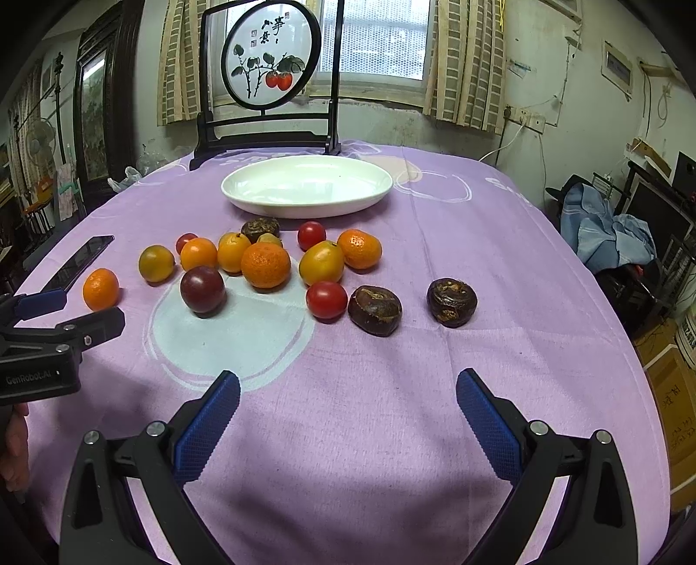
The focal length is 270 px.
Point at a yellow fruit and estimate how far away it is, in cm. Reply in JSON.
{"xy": [322, 261], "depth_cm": 21.3}
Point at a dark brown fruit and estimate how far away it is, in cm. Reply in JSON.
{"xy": [373, 307], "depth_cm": 18.9}
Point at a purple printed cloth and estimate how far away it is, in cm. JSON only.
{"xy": [349, 453], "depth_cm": 13.1}
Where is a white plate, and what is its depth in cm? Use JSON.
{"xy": [303, 187], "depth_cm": 39.6}
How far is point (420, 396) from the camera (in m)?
0.159
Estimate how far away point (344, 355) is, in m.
0.182
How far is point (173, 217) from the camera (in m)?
0.322
